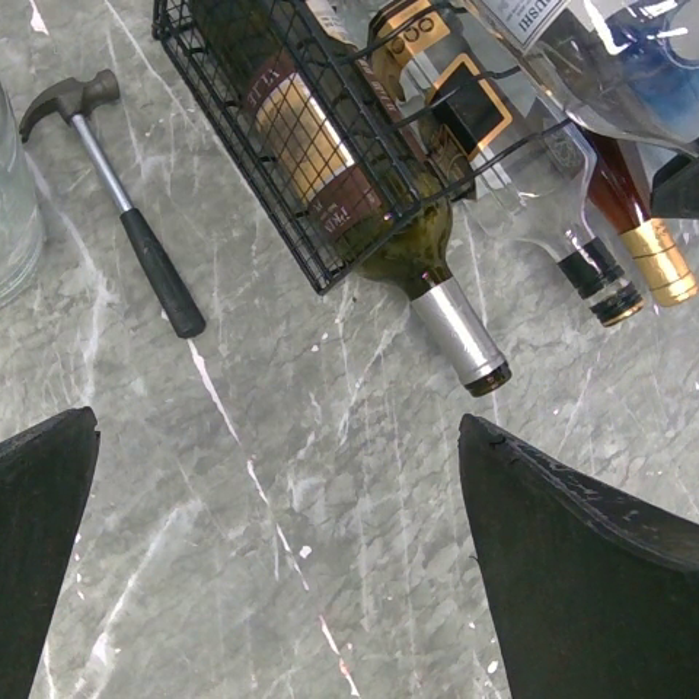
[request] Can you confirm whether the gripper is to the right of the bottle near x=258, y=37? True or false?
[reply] True.
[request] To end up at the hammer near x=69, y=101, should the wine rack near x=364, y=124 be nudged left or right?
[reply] Left.
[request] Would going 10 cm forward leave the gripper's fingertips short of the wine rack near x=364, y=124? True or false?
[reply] True.
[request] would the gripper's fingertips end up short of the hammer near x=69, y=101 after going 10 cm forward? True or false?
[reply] True.
